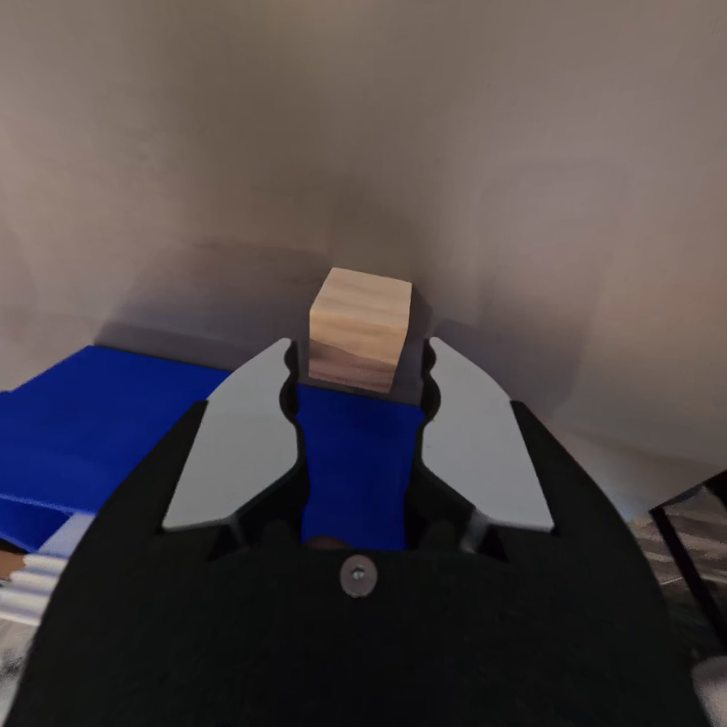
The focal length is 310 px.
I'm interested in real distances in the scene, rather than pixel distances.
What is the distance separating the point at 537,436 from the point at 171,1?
16.9 centimetres

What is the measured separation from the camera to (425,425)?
8.3cm

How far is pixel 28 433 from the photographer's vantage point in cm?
15.0

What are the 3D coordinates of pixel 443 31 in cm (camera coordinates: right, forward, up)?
(2.4, 9.0, 9.8)

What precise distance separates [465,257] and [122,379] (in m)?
0.209

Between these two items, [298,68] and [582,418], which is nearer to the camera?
[298,68]

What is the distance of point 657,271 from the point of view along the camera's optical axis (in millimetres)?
125

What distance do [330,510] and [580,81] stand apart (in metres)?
0.178

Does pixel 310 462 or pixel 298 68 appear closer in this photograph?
pixel 298 68

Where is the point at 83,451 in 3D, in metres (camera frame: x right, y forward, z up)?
(-0.133, 0.145, -0.042)

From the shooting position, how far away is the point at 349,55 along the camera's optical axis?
0.097 meters

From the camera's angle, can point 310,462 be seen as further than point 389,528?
Yes

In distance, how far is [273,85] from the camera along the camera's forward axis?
0.344ft

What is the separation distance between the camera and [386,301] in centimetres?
13.0

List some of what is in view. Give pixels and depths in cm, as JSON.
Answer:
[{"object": "blue bin", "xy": [98, 425], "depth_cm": 15.9}, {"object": "pale wooden cube", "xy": [356, 334], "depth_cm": 12.3}]

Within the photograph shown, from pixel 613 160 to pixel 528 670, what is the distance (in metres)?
0.142

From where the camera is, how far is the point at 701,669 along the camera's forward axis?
1.276 feet

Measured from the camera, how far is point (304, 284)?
0.510 ft
